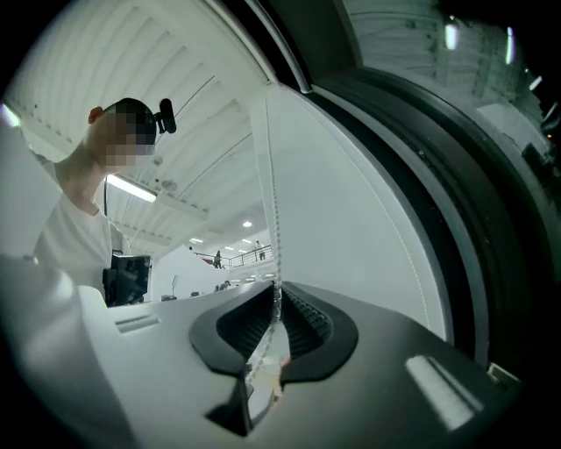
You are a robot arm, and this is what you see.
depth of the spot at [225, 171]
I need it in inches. Approximately 64.4 inches.
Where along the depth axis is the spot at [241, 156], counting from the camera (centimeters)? 149.5 centimeters, roughly.
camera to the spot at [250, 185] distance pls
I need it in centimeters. Approximately 195.0 centimeters.
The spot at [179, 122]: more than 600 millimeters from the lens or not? Yes.
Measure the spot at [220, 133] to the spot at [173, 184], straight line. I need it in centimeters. Roughly 76.4 centimeters in a straight line.
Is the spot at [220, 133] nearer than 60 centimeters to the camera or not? No.
